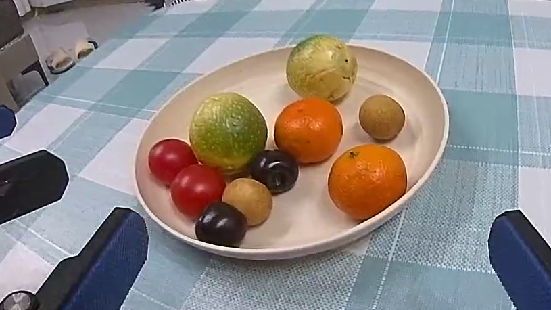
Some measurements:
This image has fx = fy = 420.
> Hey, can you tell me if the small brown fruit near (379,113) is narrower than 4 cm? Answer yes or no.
Yes
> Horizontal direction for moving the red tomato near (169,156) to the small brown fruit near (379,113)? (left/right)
Right
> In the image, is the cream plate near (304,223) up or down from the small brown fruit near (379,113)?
Down
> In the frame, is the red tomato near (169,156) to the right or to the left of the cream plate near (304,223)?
Left
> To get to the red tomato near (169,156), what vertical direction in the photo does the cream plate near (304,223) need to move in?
Up
